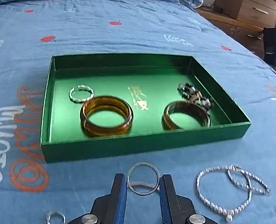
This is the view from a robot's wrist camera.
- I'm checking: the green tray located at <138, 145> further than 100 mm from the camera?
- Yep
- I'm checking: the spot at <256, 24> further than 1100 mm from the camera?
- Yep
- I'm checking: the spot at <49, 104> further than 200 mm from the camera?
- Yep
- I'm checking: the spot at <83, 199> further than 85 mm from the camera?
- Yep
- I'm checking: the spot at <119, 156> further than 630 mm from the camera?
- Nope
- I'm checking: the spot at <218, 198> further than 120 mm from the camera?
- Yep
